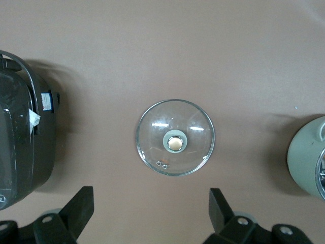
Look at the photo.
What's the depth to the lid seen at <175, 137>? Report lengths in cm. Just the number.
54.3
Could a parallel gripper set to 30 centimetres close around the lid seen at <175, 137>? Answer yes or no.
Yes
